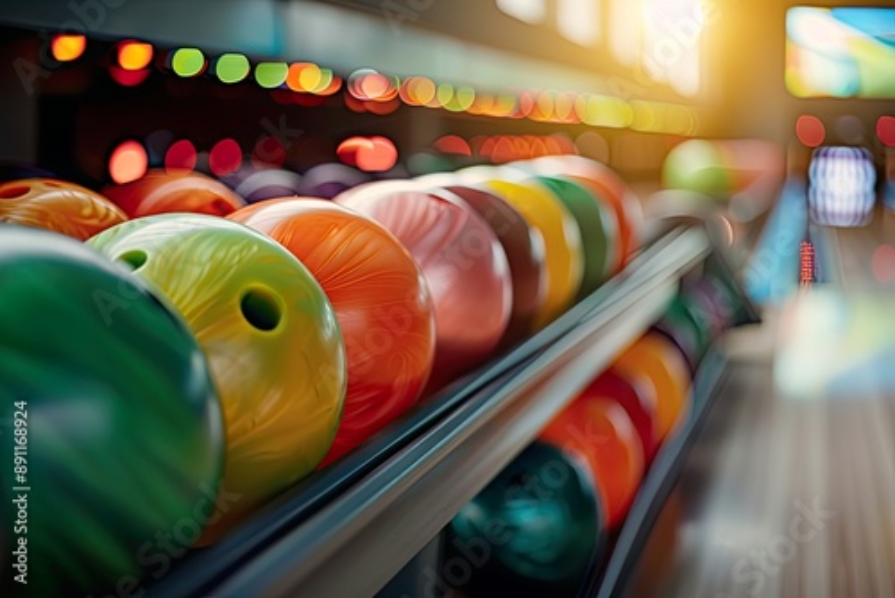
At full length, the green bowling ball at x=249, y=346 measures close to 20 centimeters.
From the camera's viewpoint, the farther of the orange bowling ball at x=360, y=307 and the green bowling ball at x=249, y=346 is the orange bowling ball.
